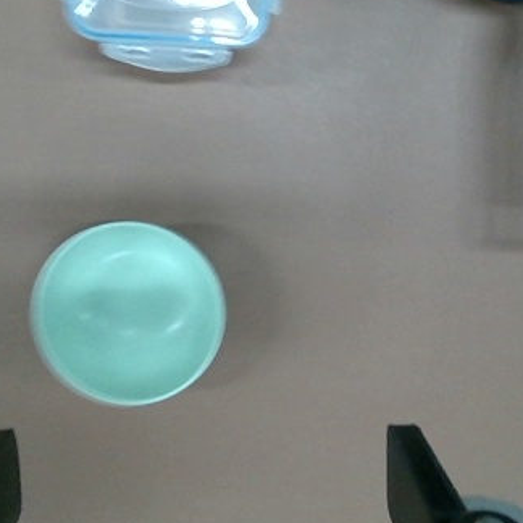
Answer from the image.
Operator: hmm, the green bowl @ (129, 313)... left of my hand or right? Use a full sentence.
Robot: For alignment with the green bowl, the direction of travel is left.
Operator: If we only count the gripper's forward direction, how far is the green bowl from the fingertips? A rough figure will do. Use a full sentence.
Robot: The gripper's remaining advance to be level with the green bowl is 32 centimeters.
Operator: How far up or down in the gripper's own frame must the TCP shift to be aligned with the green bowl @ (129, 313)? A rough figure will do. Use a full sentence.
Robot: The gripper's vertical error to the green bowl @ (129, 313), expressed in its own frame, is 6 centimeters down.
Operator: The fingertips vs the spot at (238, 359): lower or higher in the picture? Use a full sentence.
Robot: In the picture, the fingertips appear lower than the spot at (238, 359).
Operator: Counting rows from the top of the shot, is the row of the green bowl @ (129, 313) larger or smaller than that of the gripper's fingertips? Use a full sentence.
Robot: The row number is smaller for the green bowl @ (129, 313).
